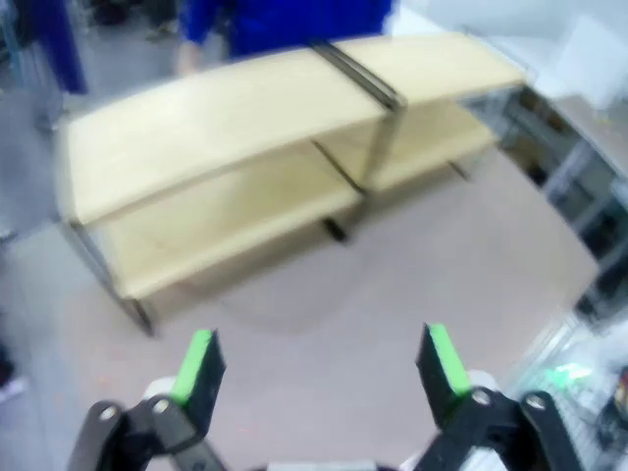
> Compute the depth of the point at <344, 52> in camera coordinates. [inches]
19.6 inches.
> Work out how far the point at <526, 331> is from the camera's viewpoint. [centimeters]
66.4 centimeters.
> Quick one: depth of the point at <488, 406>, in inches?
3.4 inches.
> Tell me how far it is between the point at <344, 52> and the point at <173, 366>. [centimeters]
59.1 centimeters.
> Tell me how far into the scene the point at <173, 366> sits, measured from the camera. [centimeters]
56.0 centimeters.
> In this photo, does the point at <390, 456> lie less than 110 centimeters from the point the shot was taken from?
Yep.
